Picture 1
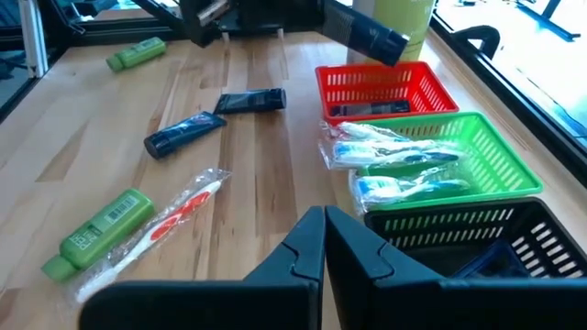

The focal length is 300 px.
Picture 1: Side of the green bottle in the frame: left.
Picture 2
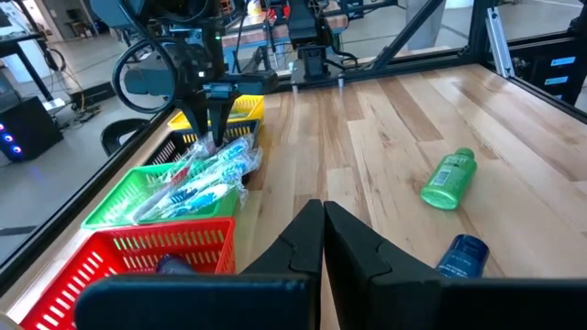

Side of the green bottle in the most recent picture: right.
